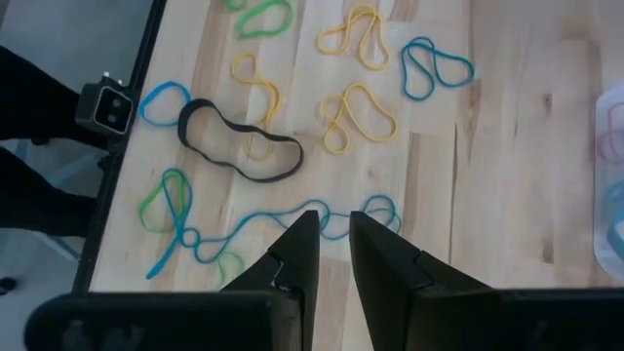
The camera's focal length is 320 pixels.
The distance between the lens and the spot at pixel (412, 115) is 325 millimetres.
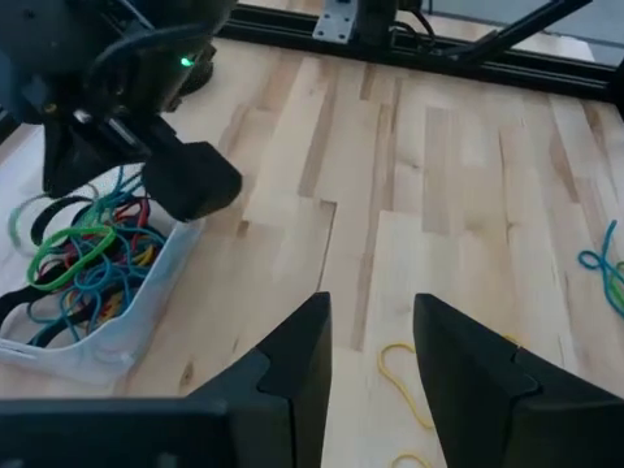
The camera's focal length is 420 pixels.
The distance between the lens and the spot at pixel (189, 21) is 223 millimetres.
